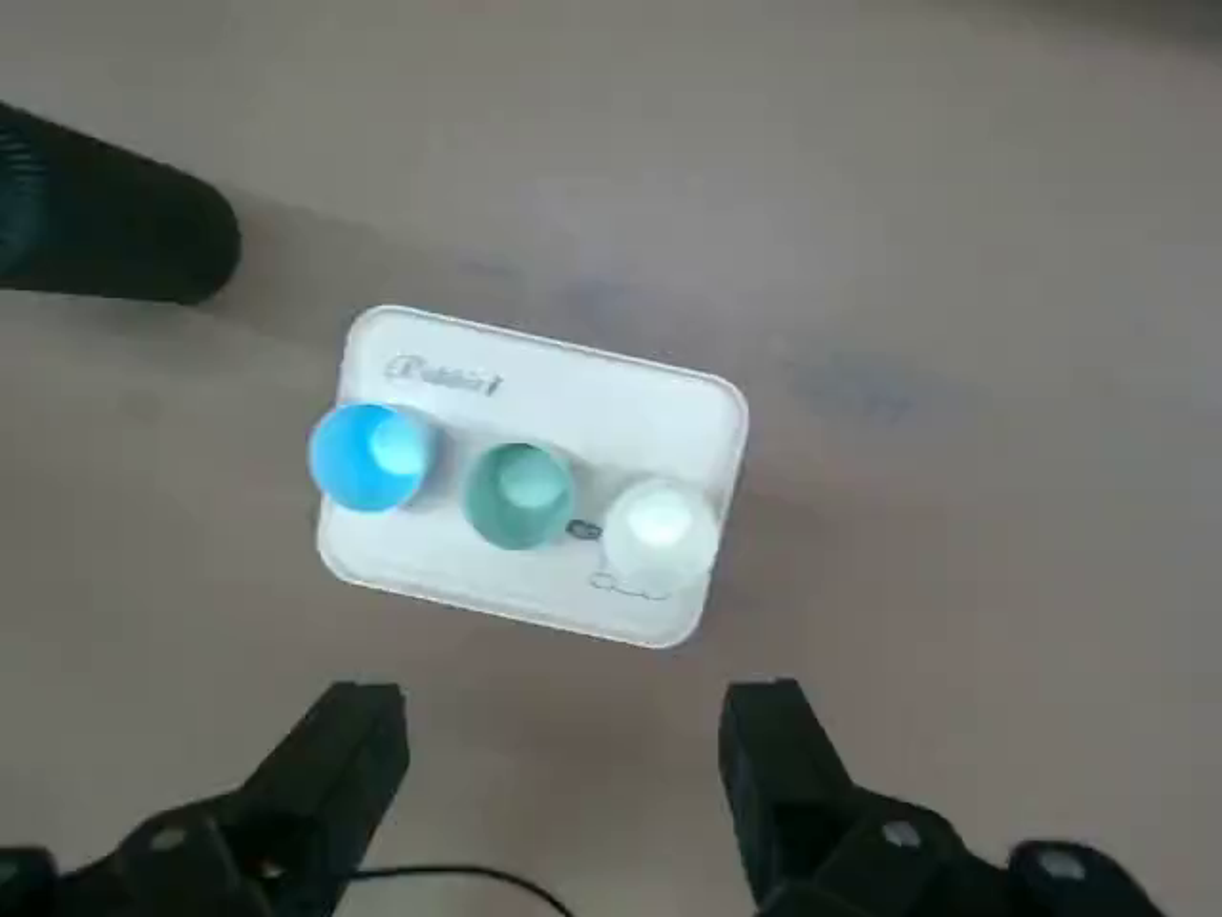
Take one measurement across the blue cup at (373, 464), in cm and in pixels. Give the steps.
Real span: about 7.8 cm
Endpoints: (373, 405), (373, 511)
Apparent span = 511 - 405 = 106 px
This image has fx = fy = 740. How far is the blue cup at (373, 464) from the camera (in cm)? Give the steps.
Depth = focal length * real span / apparent span = 740 * 7.8 / 106 = 54.5 cm
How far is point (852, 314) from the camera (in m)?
0.552
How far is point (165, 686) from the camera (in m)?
0.612
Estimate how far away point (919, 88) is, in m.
0.525
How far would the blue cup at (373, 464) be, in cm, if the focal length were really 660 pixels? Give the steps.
Depth = focal length * real span / apparent span = 660 * 7.8 / 106 = 48.6 cm
